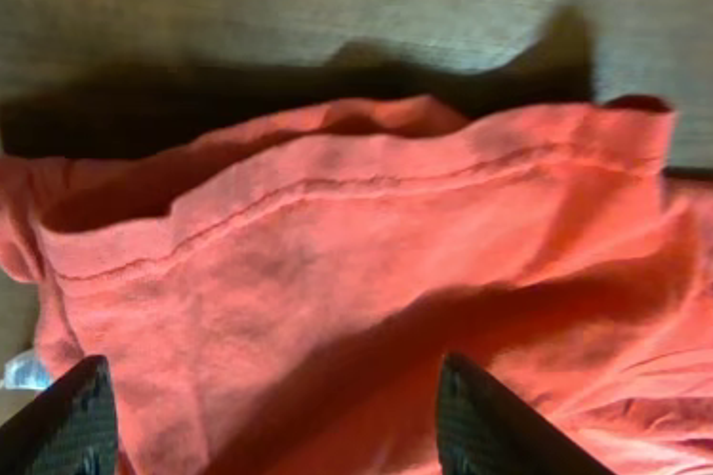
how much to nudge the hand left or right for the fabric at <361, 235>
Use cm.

The left/right displacement of the fabric at <361, 235> relative to the tool tip is 2.4 centimetres to the right.

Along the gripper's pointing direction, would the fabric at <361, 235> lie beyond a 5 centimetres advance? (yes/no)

yes

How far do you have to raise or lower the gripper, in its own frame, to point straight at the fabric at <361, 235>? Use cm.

The up/down move of the end effector in its own frame that lines it up with the fabric at <361, 235> is 2.2 centimetres down.

